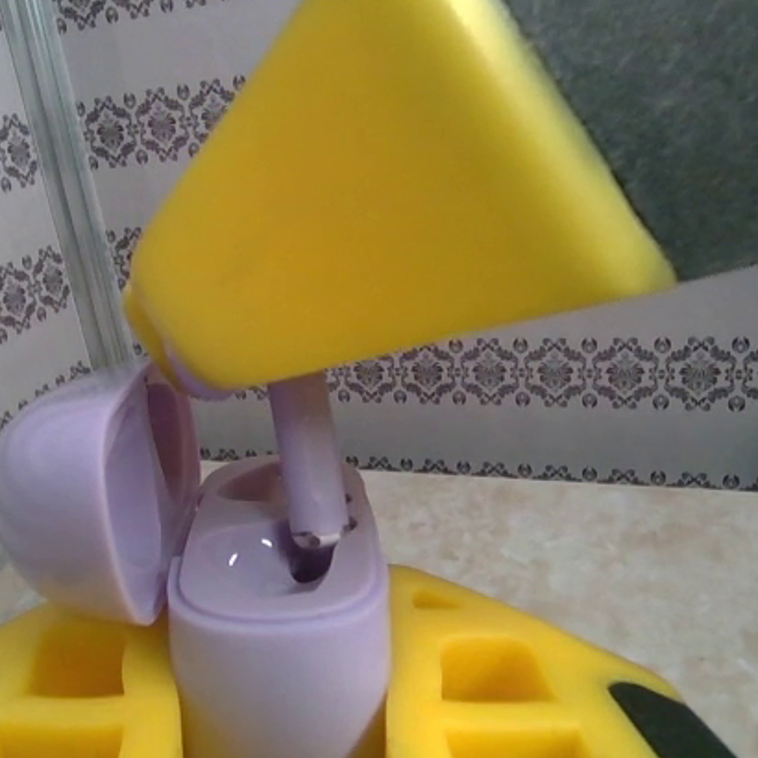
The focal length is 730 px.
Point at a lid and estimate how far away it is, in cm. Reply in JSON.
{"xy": [95, 470], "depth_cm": 5.9}
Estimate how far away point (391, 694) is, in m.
0.06
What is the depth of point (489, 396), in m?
0.71
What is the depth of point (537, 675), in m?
0.06
